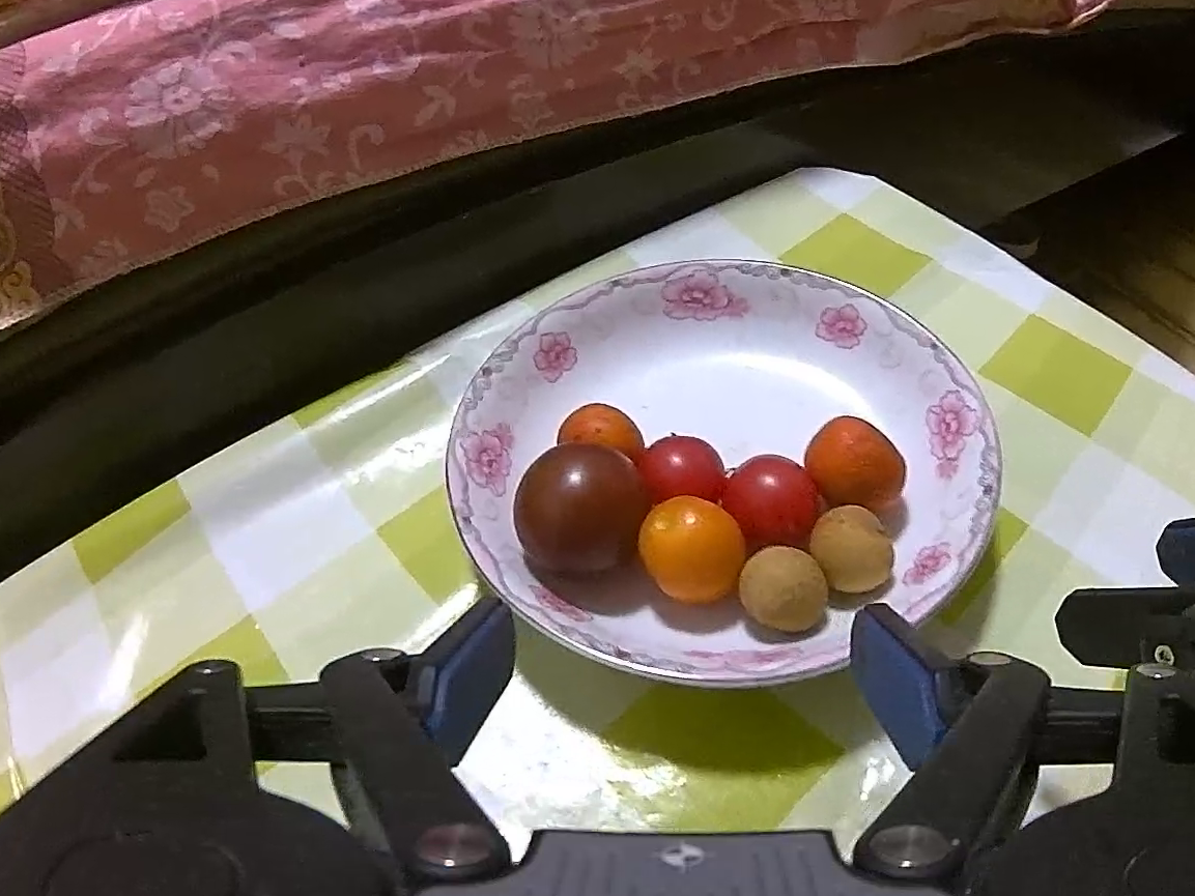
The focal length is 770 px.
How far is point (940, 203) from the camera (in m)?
0.520
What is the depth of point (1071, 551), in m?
0.249
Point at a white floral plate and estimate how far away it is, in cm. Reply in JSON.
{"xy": [748, 329], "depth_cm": 31.1}
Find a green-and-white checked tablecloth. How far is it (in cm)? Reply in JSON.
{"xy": [1039, 381], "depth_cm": 30.6}
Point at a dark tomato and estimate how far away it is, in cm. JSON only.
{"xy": [579, 508], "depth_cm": 21.8}
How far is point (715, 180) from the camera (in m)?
0.385
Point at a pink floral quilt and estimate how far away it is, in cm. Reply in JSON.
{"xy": [427, 29], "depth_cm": 27.1}
